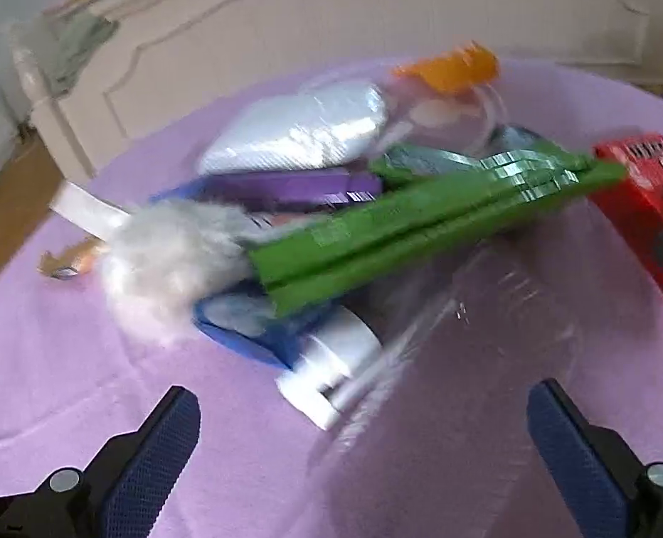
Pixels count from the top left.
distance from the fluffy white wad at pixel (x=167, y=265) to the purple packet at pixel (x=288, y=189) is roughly eight centimetres
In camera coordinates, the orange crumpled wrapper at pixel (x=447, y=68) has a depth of twenty-six centimetres.
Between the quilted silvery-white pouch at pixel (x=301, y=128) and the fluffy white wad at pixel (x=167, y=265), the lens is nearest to the fluffy white wad.
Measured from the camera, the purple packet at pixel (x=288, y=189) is twenty-one centimetres away.
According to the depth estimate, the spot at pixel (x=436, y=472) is thirteen centimetres from the camera.
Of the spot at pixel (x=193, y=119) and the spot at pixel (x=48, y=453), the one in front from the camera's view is the spot at pixel (x=48, y=453).
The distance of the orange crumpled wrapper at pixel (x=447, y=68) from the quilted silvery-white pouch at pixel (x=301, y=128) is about eleven centimetres.
